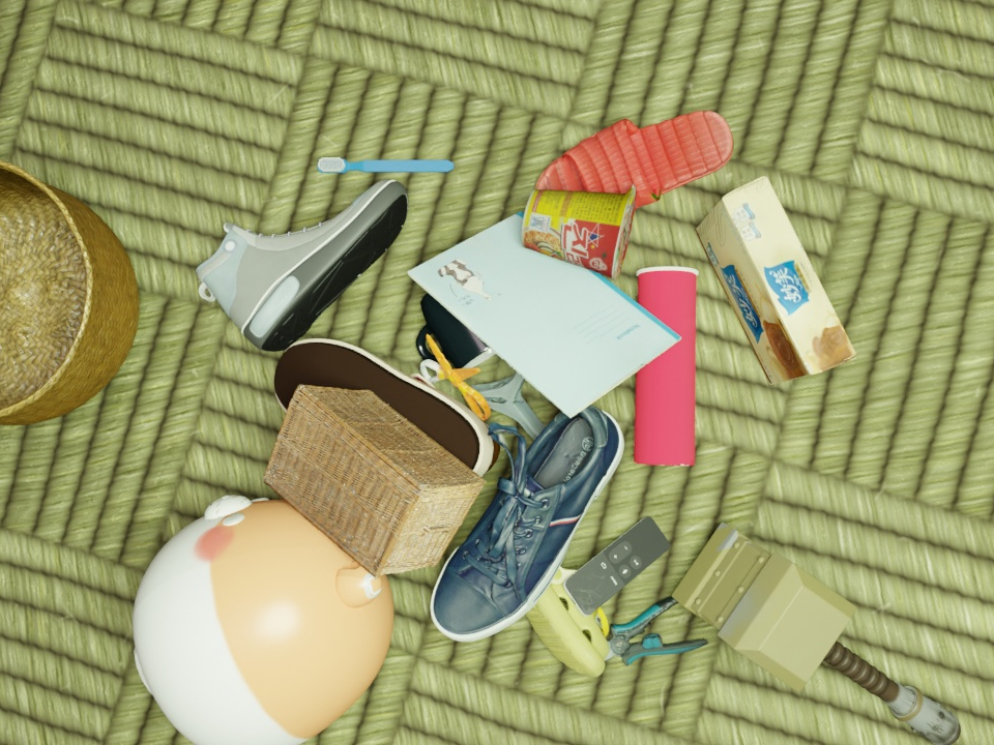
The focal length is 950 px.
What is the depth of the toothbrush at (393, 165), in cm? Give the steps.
Opposite edges: (316, 165), (454, 165)
Physical span across the line of sight ≈ 16.7 cm
Span in pixels = 454 - 316 = 138 px
Distance = focal length · physical span / span in pixels = 950 · 16.7 / 138 = 115.0 cm
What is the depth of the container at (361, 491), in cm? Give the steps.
Opposite edges: (287, 409), (452, 538)
Physical span across the line of sight ≈ 21.4 cm
Span in pixels = √((452 - 287)² + (538 - 409)²) = 209 px
Distance = focal length · physical span / span in pixels = 950 · 21.4 / 209 = 97.3 cm
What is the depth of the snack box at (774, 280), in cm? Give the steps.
Opposite edges: (726, 193), (816, 374)
Physical span across the line of sight ≈ 22.0 cm
Span in pixels = √((816 - 726)² + (374 - 193)²) = 202 px
Distance = focal length · physical span / span in pixels = 950 · 22.0 / 202 = 103.5 cm
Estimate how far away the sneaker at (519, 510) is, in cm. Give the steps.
Opposite edges: (592, 405), (456, 641)
Physical span across the line of sight ≈ 28.3 cm
Span in pixels = √((592 - 456)² + (641 - 405)²) = 272 px
Distance = focal length · physical span / span in pixels = 950 · 28.3 / 272 = 98.8 cm
